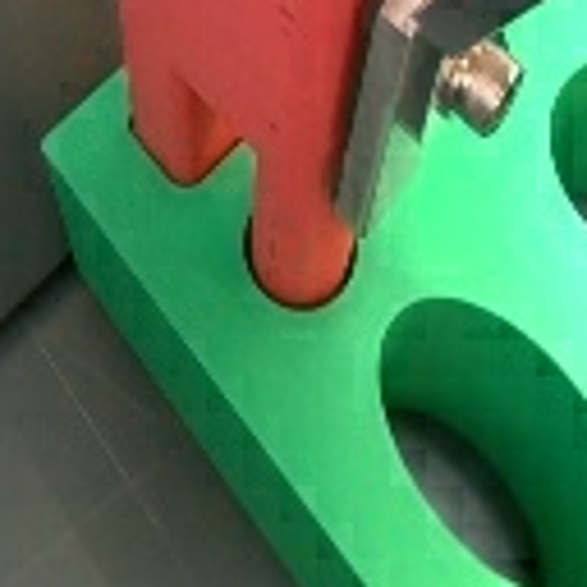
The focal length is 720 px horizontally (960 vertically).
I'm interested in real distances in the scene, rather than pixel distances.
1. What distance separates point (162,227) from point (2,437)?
Looks like 0.075 metres.
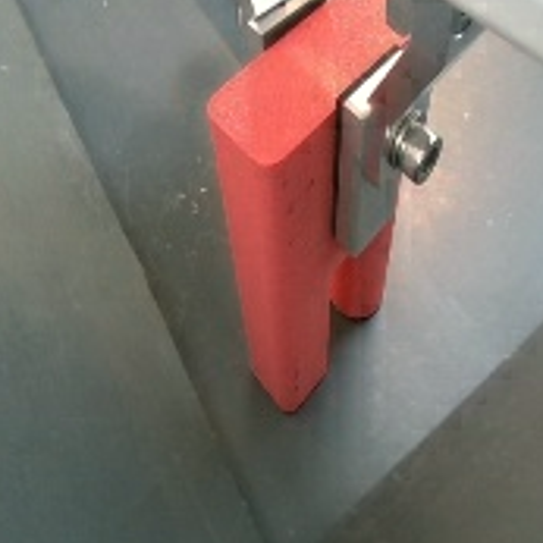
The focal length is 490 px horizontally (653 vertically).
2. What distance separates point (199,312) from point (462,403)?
Looks like 0.110 metres.
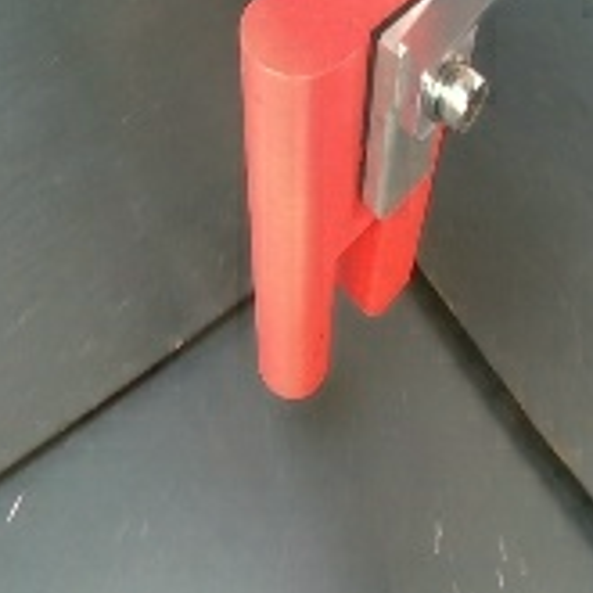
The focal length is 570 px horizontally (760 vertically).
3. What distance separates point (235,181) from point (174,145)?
Looks like 0.029 metres.
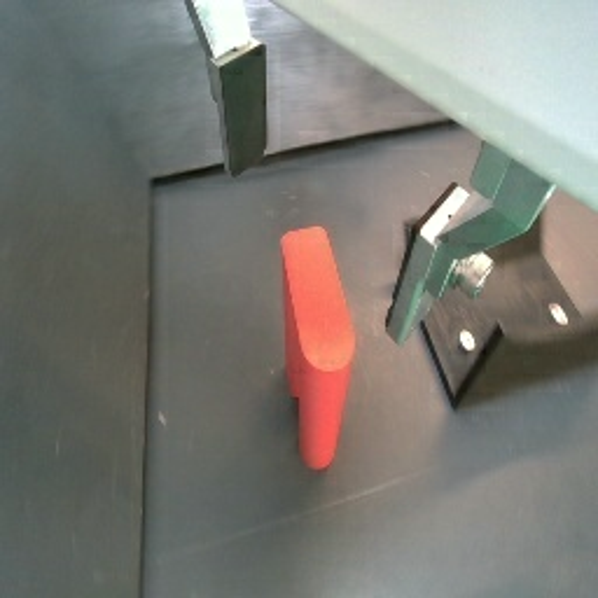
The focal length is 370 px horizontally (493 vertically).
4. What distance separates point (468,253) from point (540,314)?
Looks like 0.226 metres.
